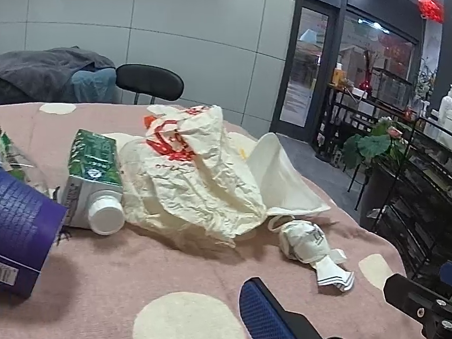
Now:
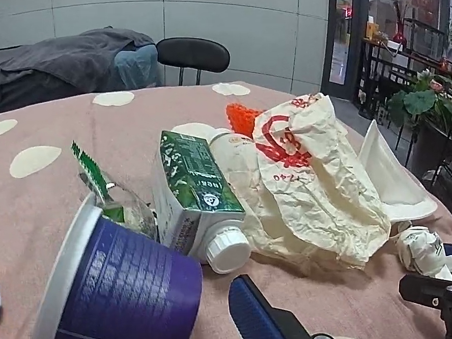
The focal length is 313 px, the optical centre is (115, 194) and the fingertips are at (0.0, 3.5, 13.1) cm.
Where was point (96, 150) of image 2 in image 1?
[30, 145]
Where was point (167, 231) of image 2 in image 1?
[59, 196]
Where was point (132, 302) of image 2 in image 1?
[7, 220]
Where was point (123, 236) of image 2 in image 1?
[12, 180]
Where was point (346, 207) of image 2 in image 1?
[224, 197]
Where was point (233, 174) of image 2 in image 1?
[128, 164]
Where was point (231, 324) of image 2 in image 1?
[100, 271]
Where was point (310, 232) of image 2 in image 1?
[181, 209]
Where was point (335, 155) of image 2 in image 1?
[215, 152]
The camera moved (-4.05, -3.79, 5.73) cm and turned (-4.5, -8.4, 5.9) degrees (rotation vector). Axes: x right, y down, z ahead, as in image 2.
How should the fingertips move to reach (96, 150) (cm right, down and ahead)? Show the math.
Match in image 1: (30, 145)
Lens distortion: too large to triangulate
Depth ≈ 36.6 cm
Right of the camera = (x − centre x) × depth / focal length = (96 − 115) × 36.6 / 313 = -2.2 cm
Down from the camera = (y − centre y) × depth / focal length = (150 − 194) × 36.6 / 313 = -5.1 cm
From the fingertips = (right, down, depth) − fingertips = (-2.2, -5.1, 36.6) − (0.0, 3.5, 13.1) = (-2.2, -8.6, 23.5) cm
Between the fingers? no
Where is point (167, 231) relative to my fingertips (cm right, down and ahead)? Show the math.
Match in image 1: (59, 196)
Lens distortion: small
Corrected for the turn = (59, 196) rotated by (4.5, 8.4, -5.9) degrees = (105, 175)
Shift in x = 105 − 167 = -62 px
Pixels from centre = 105 − 115 = -10 px
Depth = (focal length × move right − pixels from centre × move ahead) / shift = (313 × (-4.05) − (-10) × 5.73) / (-62) = (-1267.65 − (-57.3)) / (-62) = -1210.35 / (-62) = 19.5 cm
Right of the camera = (x − centre x) × depth / focal length = (167 − 115) × 19.5 / 313 = 3.2 cm
Down from the camera = (y − centre y) × depth / focal length = (231 − 194) × 19.5 / 313 = 2.3 cm
From the fingertips = (right, down, depth) − fingertips = (3.2, 2.3, 19.5) − (0.0, 3.5, 13.1) = (3.2, -1.2, 6.4) cm
Between the fingers? no
